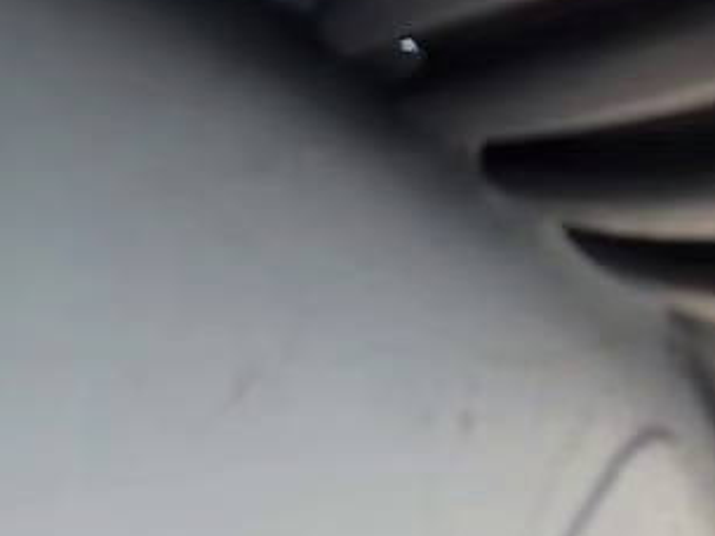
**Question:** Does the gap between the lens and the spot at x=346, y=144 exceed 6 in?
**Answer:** No.

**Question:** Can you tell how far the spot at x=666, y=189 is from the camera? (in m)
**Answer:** 0.07 m.

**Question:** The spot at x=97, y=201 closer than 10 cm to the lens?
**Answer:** Yes.

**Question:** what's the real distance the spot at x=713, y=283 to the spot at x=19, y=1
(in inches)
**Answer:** 3 in.

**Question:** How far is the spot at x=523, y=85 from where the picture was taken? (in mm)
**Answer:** 66 mm.

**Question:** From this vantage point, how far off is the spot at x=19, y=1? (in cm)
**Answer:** 6 cm.

